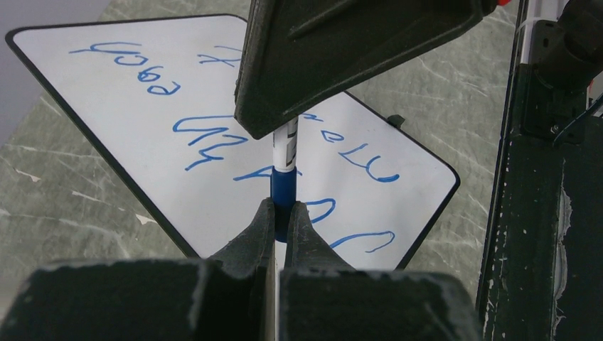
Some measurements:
### Distance of the point at (95, 229) from the lens (centimeters)? Round it. Say it as you would aloud.
Forty-one centimetres

### For this image, determine the depth of the point at (501, 204). Measure in centimeters. Round it. Say it as you would aloud.
Thirty-seven centimetres

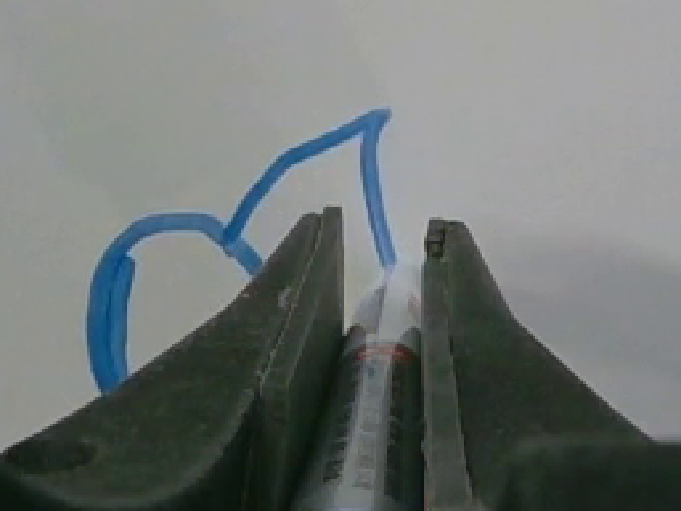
### Distance of the point at (250, 438) from the lens (centimeters)? Round it. Say it as you would aloud.
Eight centimetres

### For this image, determine the depth of the point at (512, 75). Measure in centimeters. Round it. Say it as you would aloud.
Nineteen centimetres

